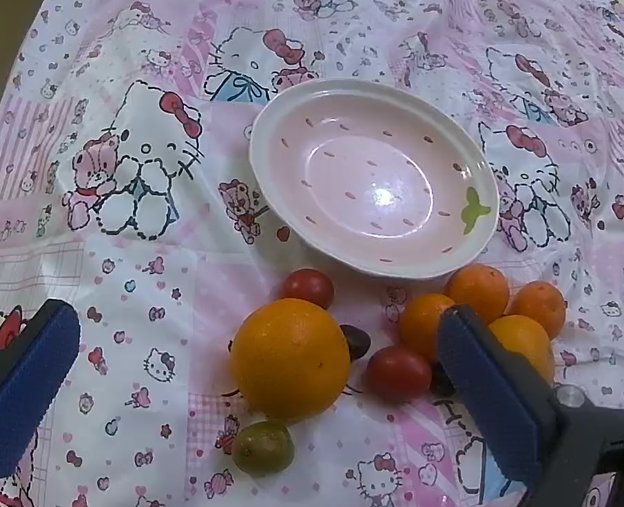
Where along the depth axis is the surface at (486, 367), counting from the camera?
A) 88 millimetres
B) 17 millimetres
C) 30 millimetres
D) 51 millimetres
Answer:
A
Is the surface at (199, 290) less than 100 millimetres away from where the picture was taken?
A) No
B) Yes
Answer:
A
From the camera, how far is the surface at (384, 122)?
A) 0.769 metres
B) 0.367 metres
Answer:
B
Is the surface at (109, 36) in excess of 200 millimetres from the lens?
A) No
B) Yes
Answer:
B
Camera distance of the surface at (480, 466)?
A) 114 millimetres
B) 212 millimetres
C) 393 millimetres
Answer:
B
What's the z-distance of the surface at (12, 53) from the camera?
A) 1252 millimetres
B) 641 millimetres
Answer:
B
